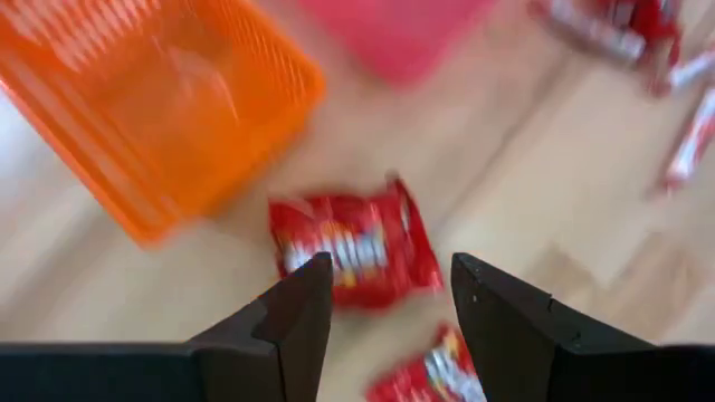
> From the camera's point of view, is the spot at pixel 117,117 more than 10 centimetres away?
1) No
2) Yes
2
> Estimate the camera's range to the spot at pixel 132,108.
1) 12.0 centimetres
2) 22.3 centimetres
2
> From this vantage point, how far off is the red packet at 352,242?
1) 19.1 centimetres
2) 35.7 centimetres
1
